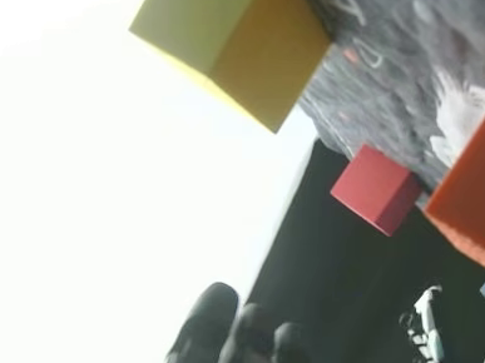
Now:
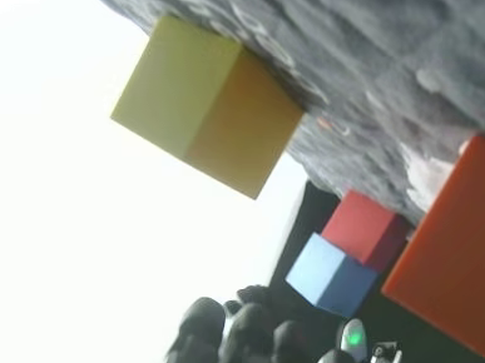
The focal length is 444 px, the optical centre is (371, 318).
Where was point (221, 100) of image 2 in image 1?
[250, 15]
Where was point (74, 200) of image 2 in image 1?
[75, 144]
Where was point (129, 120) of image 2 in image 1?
[149, 34]
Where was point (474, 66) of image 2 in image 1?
out of view
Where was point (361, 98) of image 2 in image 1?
[406, 10]
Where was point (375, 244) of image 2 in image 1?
[386, 203]
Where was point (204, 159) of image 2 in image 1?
[229, 80]
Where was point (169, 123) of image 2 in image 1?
[193, 37]
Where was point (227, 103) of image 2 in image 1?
[256, 19]
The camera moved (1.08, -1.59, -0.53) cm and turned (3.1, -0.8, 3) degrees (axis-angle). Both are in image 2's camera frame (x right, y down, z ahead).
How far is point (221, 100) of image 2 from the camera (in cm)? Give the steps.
In image 1: (250, 15)
Lens distortion: too large to triangulate
Depth ≈ 16.9 cm
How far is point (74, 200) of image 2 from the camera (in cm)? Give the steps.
In image 1: (75, 144)
Lens distortion: too large to triangulate
Depth ≈ 52.5 cm
